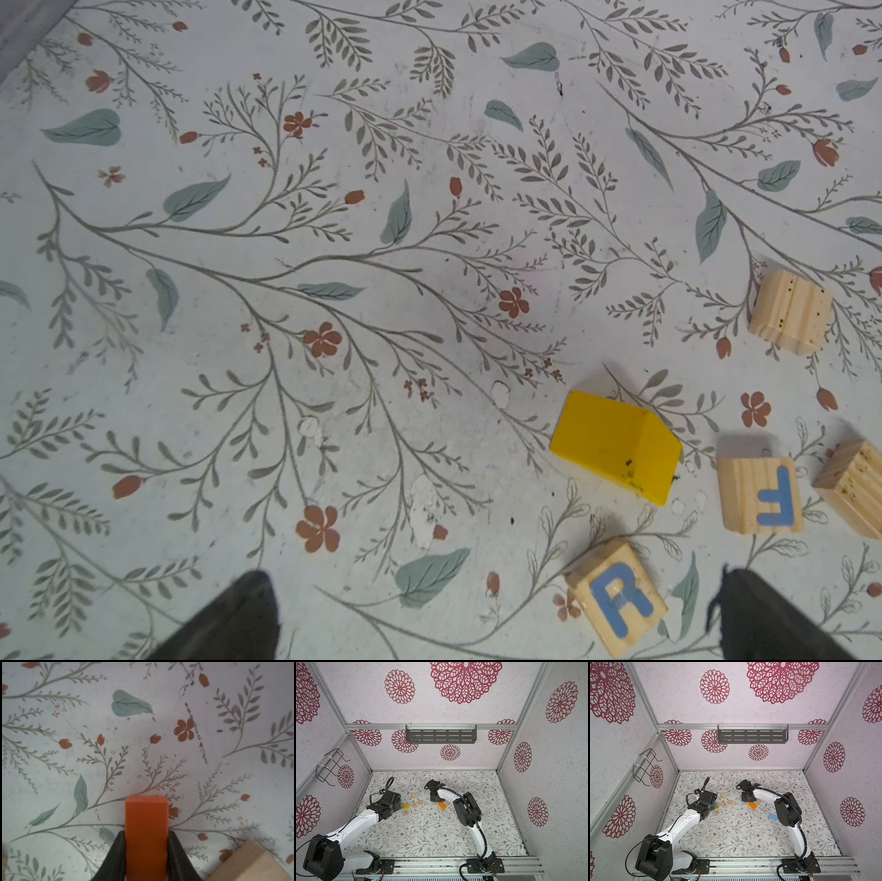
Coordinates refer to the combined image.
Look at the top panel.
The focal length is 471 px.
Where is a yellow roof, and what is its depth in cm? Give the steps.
Location: (616, 447)
Edge pixels: (562, 413), (675, 469)
Apparent span = √((675 - 562)² + (469 - 413)²) = 126 px
True span ≈ 5.7 cm
Distance from the camera = focal length · true span / apparent span = 471 · 5.7 / 126 = 21.3 cm
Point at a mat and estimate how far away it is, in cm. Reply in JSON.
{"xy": [379, 132], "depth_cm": 24.4}
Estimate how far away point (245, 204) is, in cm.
22.8
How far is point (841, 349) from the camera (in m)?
0.24
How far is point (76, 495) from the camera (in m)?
0.19
